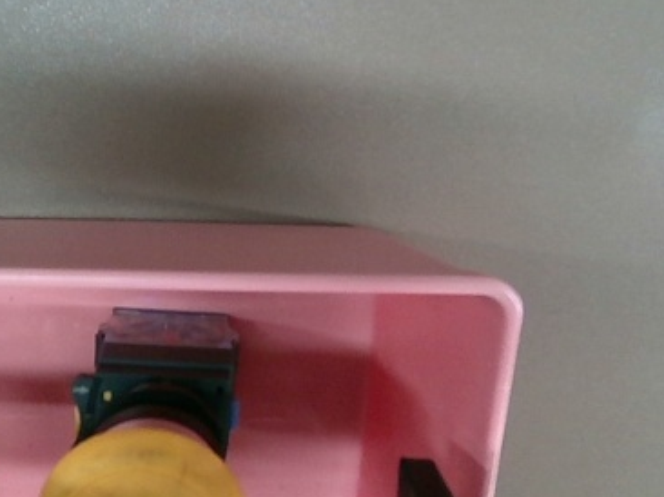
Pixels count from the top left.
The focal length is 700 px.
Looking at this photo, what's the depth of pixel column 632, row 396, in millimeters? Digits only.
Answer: 238
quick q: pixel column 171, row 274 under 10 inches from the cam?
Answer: yes
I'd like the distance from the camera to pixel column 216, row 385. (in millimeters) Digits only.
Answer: 160
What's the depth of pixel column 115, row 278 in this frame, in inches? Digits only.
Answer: 4.8
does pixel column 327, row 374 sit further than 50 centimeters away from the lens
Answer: no
